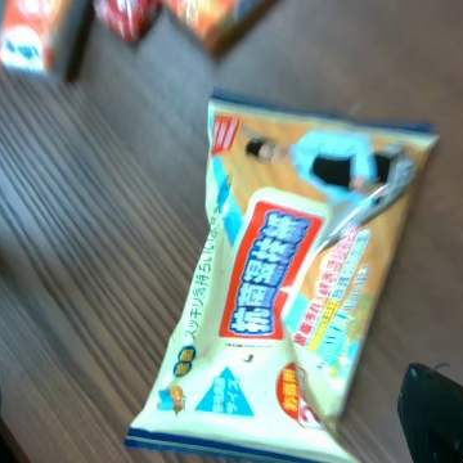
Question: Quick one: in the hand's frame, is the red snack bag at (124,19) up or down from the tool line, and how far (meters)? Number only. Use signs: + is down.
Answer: -0.085

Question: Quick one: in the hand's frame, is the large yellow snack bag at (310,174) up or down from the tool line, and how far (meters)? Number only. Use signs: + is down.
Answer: -0.003

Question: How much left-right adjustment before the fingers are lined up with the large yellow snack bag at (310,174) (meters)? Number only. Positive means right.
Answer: 0.061

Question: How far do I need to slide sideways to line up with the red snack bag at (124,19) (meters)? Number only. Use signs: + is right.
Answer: -0.056

